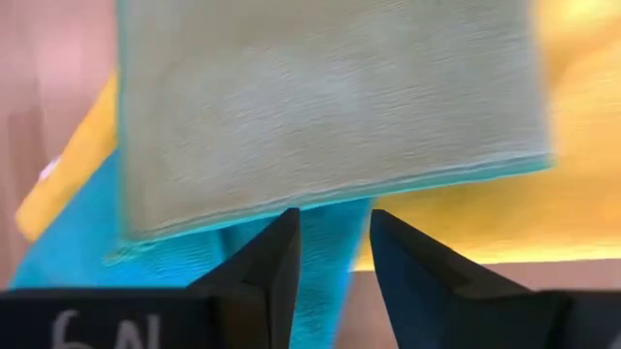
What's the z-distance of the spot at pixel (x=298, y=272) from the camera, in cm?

9.8

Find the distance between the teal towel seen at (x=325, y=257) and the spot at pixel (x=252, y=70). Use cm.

9.8

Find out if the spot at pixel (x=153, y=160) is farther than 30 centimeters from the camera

No.

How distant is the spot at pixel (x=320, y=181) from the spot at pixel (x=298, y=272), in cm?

5.8

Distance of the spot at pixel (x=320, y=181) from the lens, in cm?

15.0

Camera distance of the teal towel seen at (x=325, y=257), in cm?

15.5

